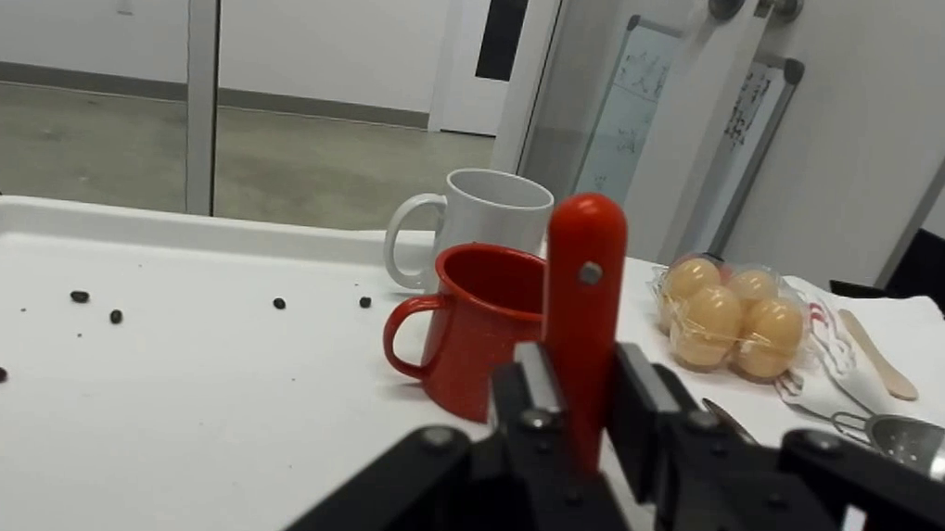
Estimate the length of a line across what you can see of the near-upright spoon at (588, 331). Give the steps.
Actual span: about 1.7 cm
Edge pixels: (543, 328), (615, 334)
Span in pixels = sqrt((615 - 543)^2 + (334 - 328)^2) = 72 px
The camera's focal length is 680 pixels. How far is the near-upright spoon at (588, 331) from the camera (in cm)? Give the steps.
Depth = focal length * actual span / span in pixels = 680 * 1.7 / 72 = 16.1 cm
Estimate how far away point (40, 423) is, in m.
0.333
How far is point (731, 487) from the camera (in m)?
0.101
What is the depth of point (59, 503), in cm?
29.5
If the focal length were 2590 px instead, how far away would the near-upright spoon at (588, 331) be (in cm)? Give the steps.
Depth = focal length * actual span / span in pixels = 2590 * 1.7 / 72 = 61.2 cm
